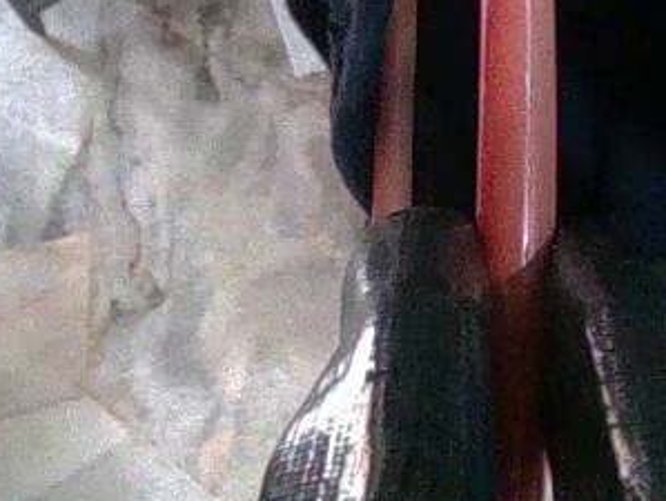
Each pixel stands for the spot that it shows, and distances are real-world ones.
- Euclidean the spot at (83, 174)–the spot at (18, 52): 25 cm.
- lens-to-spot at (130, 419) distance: 94 cm.
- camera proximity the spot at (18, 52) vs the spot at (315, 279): The spot at (315, 279).
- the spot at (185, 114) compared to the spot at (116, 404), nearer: The spot at (116, 404).
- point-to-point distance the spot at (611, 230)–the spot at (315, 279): 88 cm.
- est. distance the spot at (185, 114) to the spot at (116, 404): 36 cm.
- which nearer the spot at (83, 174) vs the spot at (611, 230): The spot at (611, 230).
